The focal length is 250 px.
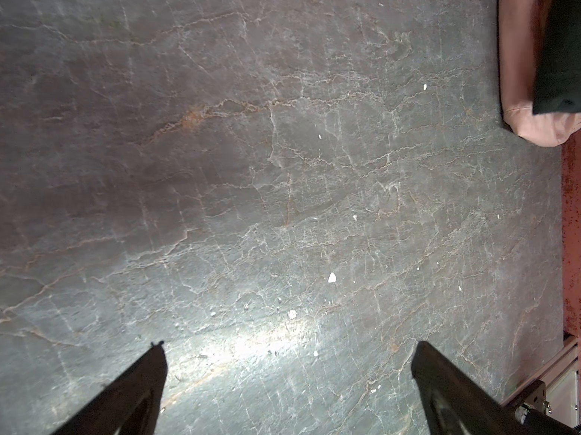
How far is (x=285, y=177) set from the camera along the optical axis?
0.21 meters

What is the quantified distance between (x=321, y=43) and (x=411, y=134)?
5.48 inches

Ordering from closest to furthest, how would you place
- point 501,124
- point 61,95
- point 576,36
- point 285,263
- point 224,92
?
point 61,95 < point 224,92 < point 285,263 < point 576,36 < point 501,124

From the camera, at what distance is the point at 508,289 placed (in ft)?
1.35

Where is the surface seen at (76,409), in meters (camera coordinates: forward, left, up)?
(0.147, 0.124, -0.103)

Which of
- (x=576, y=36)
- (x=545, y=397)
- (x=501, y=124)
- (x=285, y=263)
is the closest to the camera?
(x=285, y=263)

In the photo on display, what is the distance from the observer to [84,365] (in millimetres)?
148

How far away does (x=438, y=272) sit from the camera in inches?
12.48

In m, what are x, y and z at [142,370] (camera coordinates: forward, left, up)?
(0.081, 0.047, -0.046)

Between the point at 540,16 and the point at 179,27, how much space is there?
1.606ft

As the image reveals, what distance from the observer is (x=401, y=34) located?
278 millimetres

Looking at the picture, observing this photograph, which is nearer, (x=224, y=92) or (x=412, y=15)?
(x=224, y=92)

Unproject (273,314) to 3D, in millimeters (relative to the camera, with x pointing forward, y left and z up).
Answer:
(207, 14, -73)

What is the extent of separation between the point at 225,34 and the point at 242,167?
9.1cm

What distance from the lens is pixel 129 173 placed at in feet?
0.52

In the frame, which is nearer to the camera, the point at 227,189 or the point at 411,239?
the point at 227,189

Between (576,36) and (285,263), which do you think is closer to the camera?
(285,263)

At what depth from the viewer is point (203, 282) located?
0.18 m

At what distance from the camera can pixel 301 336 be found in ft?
0.72

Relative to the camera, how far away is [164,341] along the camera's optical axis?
16.9 cm

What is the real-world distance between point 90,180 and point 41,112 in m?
0.04

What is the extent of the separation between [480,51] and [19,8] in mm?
493

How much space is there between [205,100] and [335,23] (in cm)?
14.8
